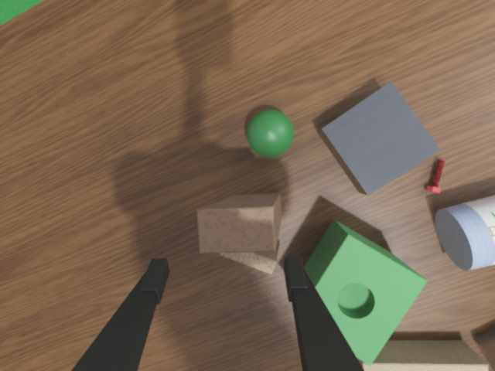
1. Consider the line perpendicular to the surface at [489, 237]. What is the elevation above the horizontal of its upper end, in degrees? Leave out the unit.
83
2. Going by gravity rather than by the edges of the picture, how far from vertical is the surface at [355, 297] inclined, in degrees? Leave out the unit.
90
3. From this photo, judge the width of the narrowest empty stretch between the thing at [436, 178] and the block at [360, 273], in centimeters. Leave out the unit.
6
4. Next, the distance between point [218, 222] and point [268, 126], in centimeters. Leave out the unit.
10
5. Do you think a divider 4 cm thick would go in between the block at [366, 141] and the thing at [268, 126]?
Nope.
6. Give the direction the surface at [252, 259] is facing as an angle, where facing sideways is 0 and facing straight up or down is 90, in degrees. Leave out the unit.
90
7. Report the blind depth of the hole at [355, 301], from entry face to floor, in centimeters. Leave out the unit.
1
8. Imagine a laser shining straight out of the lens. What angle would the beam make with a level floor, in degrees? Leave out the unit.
82
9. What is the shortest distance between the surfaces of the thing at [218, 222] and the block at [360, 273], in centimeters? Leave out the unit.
4
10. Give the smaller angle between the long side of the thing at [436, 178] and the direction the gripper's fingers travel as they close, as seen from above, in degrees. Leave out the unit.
76
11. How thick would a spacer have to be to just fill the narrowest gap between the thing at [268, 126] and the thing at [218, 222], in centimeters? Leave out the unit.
3
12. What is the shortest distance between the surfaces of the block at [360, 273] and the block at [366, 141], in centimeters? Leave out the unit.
3
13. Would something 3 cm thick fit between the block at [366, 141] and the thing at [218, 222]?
Yep.
